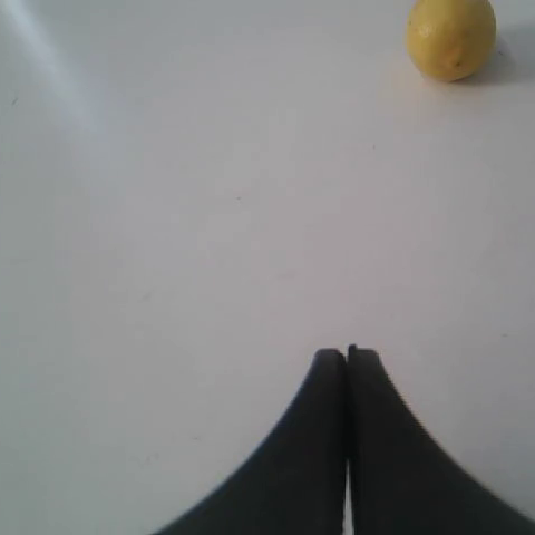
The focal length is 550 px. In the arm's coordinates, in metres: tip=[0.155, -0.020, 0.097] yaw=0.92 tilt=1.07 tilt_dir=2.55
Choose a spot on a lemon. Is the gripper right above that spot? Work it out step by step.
Lemon: pixel (449, 32)
Spot straight below the gripper: (372, 518)
Gap right in the picture ~ 0.057 m
Gap up in the picture ~ 0.247 m
Picture right, in the arm's axes = (cos(yaw), sin(yaw)) = (cos(0.92), sin(0.92)) = (0.606, 0.796)
Picture up, in the arm's axes = (-sin(yaw), cos(yaw)) = (-0.796, 0.606)
Move = gap right * picture right + gap up * picture up = 0.057 * (0.606, 0.796) + 0.247 * (-0.796, 0.606) = (-0.162, 0.195) m
Goal = tip + move = (0.155, -0.020) + (-0.162, 0.195) = (-0.007, 0.175) m
Length of the move = sqrt((-0.162)**2 + 0.195**2) = 0.254 m
Lined up (within 0.02 m)? 0.254 >= 0.02, so no
